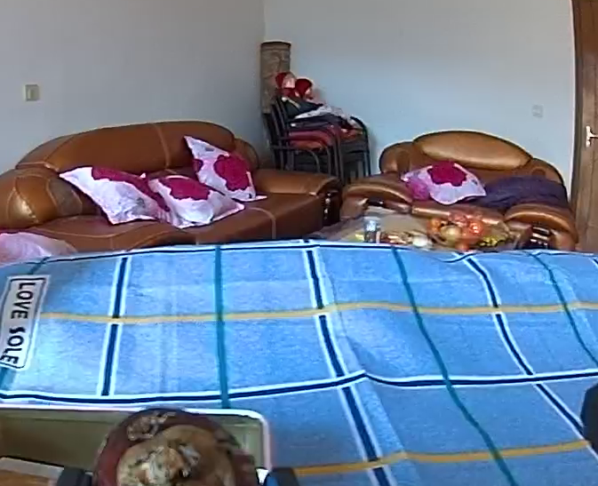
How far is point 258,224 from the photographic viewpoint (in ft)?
9.03

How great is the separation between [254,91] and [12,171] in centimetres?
254.4

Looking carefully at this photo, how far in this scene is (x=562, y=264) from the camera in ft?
1.64

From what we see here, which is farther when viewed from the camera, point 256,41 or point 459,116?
point 256,41

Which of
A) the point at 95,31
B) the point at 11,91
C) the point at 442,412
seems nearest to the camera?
the point at 442,412

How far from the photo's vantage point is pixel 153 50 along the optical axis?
3.34 m

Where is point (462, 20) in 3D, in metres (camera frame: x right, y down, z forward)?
(1.372, -1.801, 3.999)

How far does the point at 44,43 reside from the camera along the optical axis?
255.2cm

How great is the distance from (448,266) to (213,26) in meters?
3.91

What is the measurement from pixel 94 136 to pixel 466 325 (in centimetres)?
266.3

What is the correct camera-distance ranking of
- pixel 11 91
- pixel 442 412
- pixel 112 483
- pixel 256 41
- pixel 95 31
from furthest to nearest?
pixel 256 41, pixel 95 31, pixel 11 91, pixel 442 412, pixel 112 483

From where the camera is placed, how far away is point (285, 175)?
3706mm

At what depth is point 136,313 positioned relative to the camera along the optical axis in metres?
0.40

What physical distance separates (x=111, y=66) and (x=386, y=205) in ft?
6.19

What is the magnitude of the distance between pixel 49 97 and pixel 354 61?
260.1 cm

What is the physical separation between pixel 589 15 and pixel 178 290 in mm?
4485

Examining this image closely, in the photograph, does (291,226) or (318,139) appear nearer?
(291,226)

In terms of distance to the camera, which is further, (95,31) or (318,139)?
(318,139)

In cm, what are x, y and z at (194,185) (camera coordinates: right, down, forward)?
(-52.7, -30.2, 275.2)

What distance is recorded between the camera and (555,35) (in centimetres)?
375.5

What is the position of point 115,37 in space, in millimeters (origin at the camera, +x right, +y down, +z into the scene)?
(-1037, -1288, 3017)

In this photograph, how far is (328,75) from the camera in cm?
447.9

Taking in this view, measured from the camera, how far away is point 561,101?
3853mm
